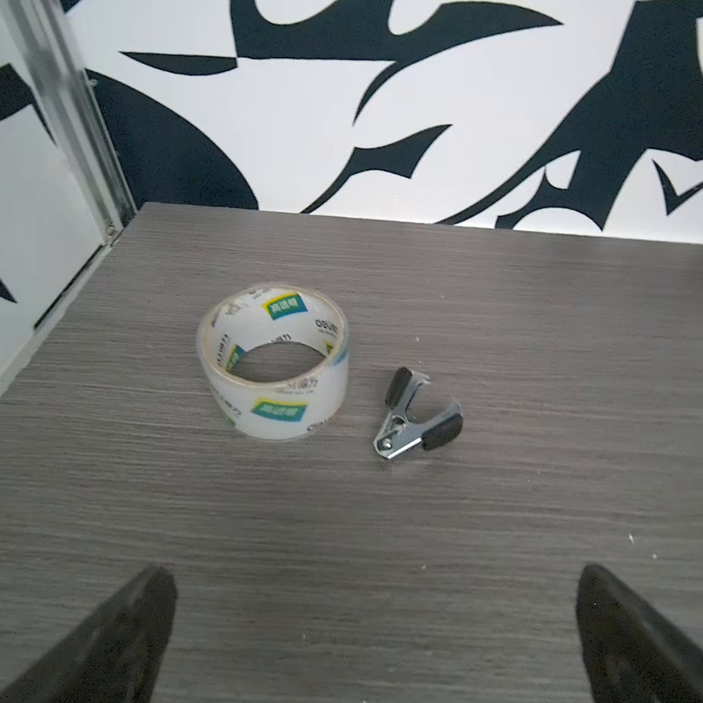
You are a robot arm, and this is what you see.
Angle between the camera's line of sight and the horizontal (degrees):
47
